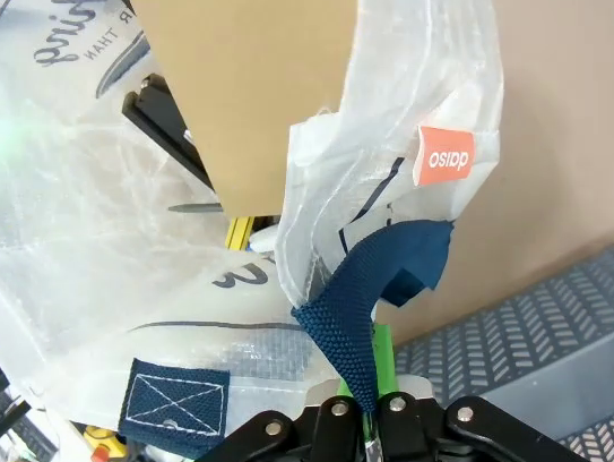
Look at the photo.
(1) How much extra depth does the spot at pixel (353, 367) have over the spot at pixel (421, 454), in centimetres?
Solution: 2.9 cm.
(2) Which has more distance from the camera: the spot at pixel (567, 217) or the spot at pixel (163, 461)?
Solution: The spot at pixel (163, 461).
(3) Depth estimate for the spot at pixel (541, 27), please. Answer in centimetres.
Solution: 27.4 cm.
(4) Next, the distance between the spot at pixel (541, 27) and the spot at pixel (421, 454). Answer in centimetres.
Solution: 33.8 cm.
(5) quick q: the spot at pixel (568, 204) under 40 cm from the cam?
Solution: Yes.
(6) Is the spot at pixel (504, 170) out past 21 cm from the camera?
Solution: Yes.
